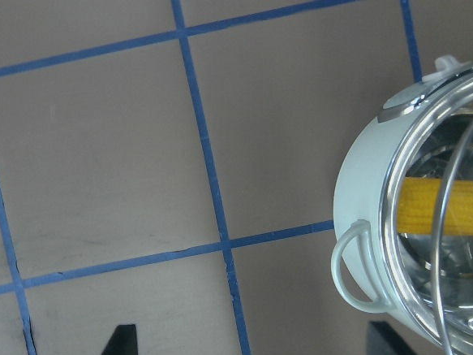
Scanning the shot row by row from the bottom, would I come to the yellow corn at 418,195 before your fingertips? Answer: no
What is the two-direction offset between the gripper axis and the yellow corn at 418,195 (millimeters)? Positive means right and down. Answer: 158, -41
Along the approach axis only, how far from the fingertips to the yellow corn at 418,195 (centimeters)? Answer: 16.6
